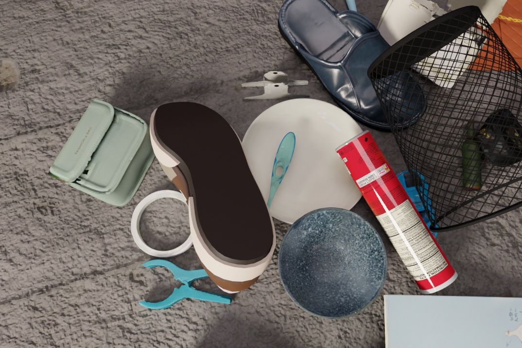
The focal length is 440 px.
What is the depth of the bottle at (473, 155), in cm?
63.4
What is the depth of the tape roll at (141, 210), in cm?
60.9
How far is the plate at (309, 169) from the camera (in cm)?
62.3
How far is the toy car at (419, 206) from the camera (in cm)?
61.1
